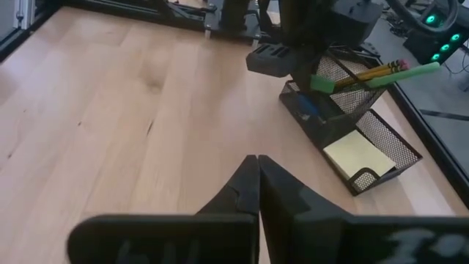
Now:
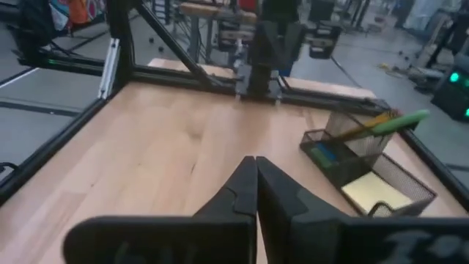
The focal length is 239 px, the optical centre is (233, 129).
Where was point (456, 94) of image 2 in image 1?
[427, 38]
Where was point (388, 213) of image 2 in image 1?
[372, 180]
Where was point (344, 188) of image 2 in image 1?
[325, 149]
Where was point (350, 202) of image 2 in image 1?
[331, 164]
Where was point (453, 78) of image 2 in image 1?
[428, 20]
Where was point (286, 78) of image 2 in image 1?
[266, 12]
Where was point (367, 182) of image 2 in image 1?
[351, 143]
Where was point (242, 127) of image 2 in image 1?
[213, 73]
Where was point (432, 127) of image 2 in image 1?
hidden
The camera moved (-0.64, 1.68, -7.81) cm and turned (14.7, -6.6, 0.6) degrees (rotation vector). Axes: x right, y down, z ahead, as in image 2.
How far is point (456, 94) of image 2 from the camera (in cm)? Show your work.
Match in image 1: (427, 38)
Lens distortion: small
Without the rotation = (427, 38) rotated by (-14.7, 6.6, -0.6) degrees = (461, 95)
Disparity in x = 461 - 456 = 5 px, too small to triangulate
Depth by eye ≈ 276.9 cm
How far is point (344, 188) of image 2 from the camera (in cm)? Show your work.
Match in image 1: (325, 149)
Lens distortion: small
Without the rotation = (325, 149) rotated by (-14.7, 6.6, -0.6) degrees = (366, 215)
Disparity in y = 215 - 188 = 27 px
Pixels from centre = 215 - 129 = 86 px
Depth = (focal length · move down - pixels from centre · move ahead) / disparity = (239 · 1.68 - 86 · (-7.81)) / 27 = (401.52 - (-671.66)) / 27 = 1073.18 / 27 = 39.7 cm
